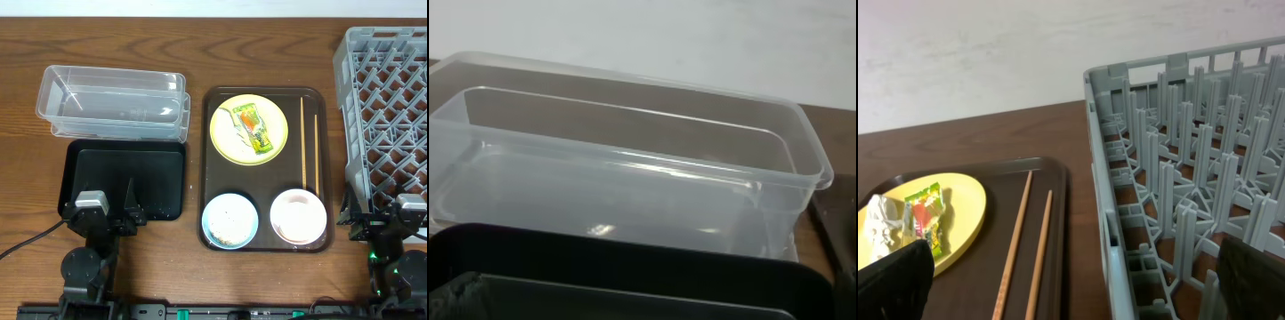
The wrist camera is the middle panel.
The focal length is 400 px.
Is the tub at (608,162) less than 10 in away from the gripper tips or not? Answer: yep
